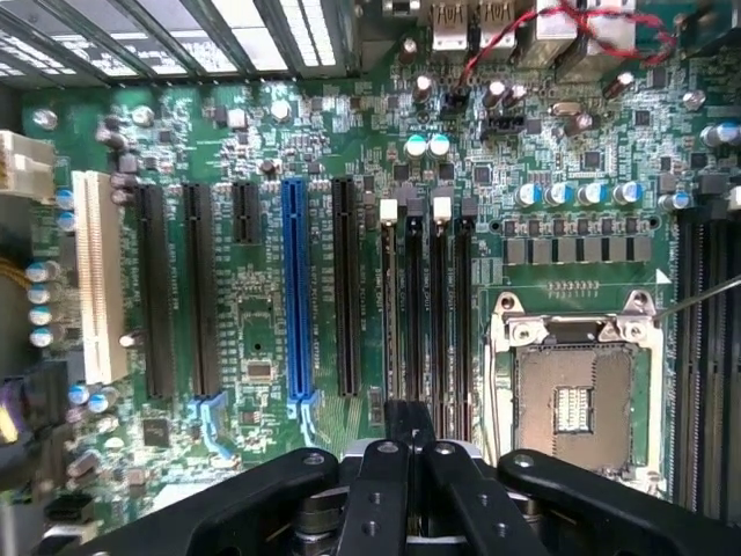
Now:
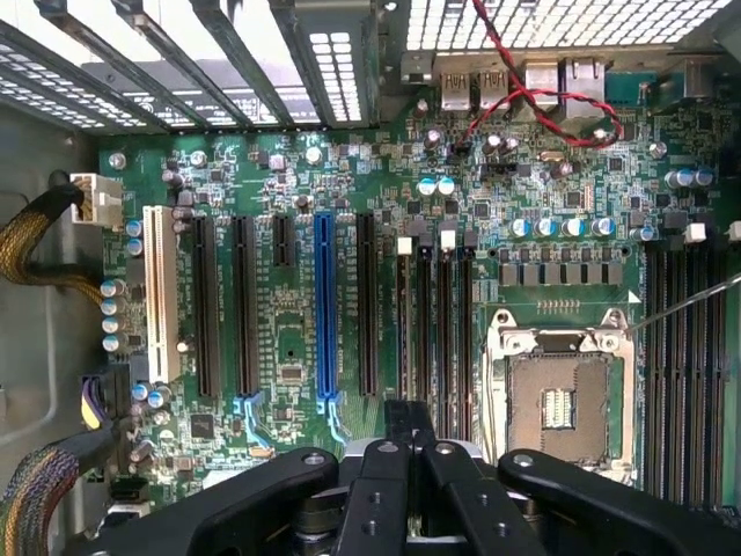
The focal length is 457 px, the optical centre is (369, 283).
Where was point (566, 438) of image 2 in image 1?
[583, 443]
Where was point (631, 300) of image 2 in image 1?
[660, 281]
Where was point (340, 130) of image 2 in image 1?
[313, 80]
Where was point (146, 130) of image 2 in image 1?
[78, 81]
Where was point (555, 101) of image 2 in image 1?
[572, 33]
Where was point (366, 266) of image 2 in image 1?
[344, 242]
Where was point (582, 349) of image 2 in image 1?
[602, 338]
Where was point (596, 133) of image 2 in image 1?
[621, 78]
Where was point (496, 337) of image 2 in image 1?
[500, 326]
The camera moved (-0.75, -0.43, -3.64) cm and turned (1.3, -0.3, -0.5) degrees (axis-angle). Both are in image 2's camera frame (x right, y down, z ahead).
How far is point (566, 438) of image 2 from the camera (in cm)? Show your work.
Match in image 1: (583, 443)
Lens distortion: small
Corrected for the turn = (583, 443) rotated by (-1.3, 0.3, 0.5) degrees = (586, 457)
Parallax in x = 586 − 566 = 20 px
Pixels from centre = 586 − 369 = 217 px
Depth = (focal length × move right − pixels from centre × move ahead) ÷ parallax = (457 × (-0.75) − 217 × (-3.64)) ÷ 20 = (-342.75 − (-789.88)) ÷ 20 = 447.13 ÷ 20 = 22.4 cm
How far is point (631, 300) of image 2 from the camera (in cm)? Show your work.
Match in image 1: (660, 281)
Lens distortion: small
Corrected for the turn = (660, 281) rotated by (-1.3, 0.3, 0.5) degrees = (663, 294)
Parallax in x = 663 − 631 = 32 px
Pixels from centre = 663 − 369 = 294 px
Depth = (focal length × move right − pixels from centre × move ahead) ÷ parallax = (457 × (-0.75) − 294 × (-3.64)) ÷ 32 = (-342.75 − (-1070.16)) ÷ 32 = 727.41 ÷ 32 = 22.7 cm
